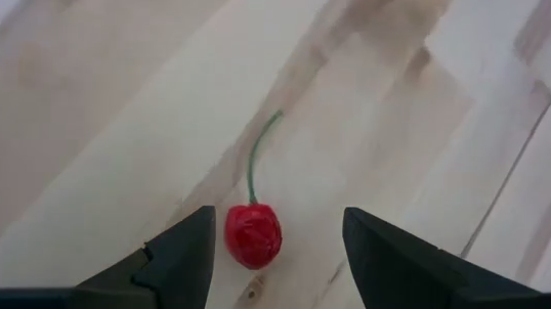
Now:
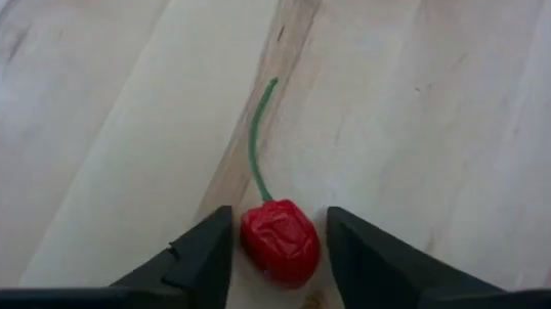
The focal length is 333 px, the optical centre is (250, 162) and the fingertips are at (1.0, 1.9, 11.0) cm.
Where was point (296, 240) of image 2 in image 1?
[267, 236]
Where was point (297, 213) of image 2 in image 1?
[272, 216]
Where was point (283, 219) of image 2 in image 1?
[261, 219]
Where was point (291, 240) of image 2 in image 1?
[264, 236]
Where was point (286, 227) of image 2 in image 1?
[262, 225]
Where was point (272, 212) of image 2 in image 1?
[254, 212]
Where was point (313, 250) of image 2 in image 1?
[277, 245]
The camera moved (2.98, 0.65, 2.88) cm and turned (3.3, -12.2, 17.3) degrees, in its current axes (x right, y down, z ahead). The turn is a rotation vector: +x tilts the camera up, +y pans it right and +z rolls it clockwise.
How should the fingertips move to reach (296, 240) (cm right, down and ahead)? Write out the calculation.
Match in image 1: (267, 236)
Lens distortion: small
Corrected for the turn = (267, 236) rotated by (-3.3, 12.2, -17.3) degrees = (366, 240)
Parallax in x = 366 - 296 = 70 px
Pixels from centre = 366 - 250 = 116 px
Depth = (focal length · move right - pixels from centre · move ahead) / parallax = (333 · 2.98 - 116 · 2.88) / 70 = (992.34 - 334.08) / 70 = 658.26 / 70 = 9.4 cm
Right of the camera = (x - centre x) · depth / focal length = (296 - 250) · 9.4 / 333 = 1.3 cm
Down from the camera = (y - centre y) · depth / focal length = (240 - 162) · 9.4 / 333 = 2.2 cm
From the fingertips = (right, down, depth) - fingertips = (1.3, 2.2, 9.4) - (1.0, 1.9, 11.0) = (0.3, 0.3, -1.6) cm
Is that point where the fingertips would close? yes
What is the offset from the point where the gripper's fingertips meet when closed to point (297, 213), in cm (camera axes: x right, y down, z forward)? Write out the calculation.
Match in image 1: (272, 216)
Lens distortion: small
Corrected for the turn = (272, 216) rotated by (-3.3, 12.2, -17.3) degrees = (364, 218)
Parallax in x = 364 - 297 = 67 px
Pixels from centre = 364 - 250 = 114 px
Depth = (focal length · move right - pixels from centre · move ahead) / parallax = (333 · 2.98 - 114 · 2.88) / 67 = (992.34 - 328.32) / 67 = 664.02 / 67 = 9.9 cm
Right of the camera = (x - centre x) · depth / focal length = (297 - 250) · 9.9 / 333 = 1.4 cm
Down from the camera = (y - centre y) · depth / focal length = (213 - 162) · 9.9 / 333 = 1.5 cm
From the fingertips = (right, down, depth) - fingertips = (1.4, 1.5, 9.9) - (1.0, 1.9, 11.0) = (0.4, -0.4, -1.1) cm
Is that point where the fingertips would close? yes
